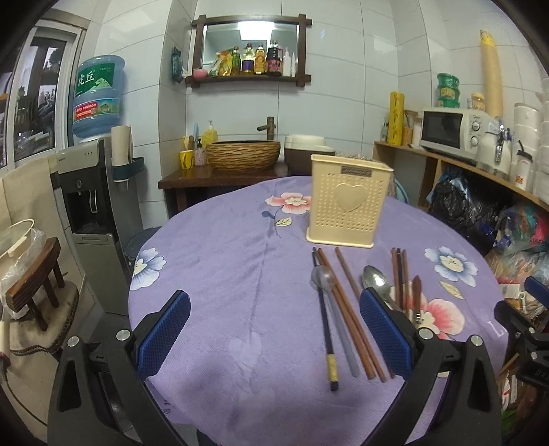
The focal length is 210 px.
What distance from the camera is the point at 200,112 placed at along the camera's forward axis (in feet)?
3.679

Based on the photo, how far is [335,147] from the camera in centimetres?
130.2

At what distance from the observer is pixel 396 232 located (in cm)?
43.3

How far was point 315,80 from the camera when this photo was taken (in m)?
1.082

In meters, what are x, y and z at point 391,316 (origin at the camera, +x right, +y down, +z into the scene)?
(0.052, 0.039, 0.079)

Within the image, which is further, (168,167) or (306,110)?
(306,110)

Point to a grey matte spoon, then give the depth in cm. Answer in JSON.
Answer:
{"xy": [323, 278], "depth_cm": 27.1}

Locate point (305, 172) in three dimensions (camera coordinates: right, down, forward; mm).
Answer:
(133, -253, 892)

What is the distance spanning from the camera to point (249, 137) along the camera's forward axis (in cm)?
123.3

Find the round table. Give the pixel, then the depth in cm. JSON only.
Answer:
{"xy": [213, 261], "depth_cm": 32.5}

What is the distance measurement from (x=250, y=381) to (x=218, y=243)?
0.836 feet

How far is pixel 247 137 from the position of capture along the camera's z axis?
1.232 metres

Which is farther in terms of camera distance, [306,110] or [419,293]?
[306,110]

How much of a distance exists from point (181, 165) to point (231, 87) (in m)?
0.581

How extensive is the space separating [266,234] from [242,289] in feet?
0.503

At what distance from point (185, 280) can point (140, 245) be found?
730 millimetres

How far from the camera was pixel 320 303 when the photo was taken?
0.253 meters

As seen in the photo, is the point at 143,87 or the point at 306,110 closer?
the point at 143,87

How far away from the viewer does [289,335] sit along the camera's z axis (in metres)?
0.210
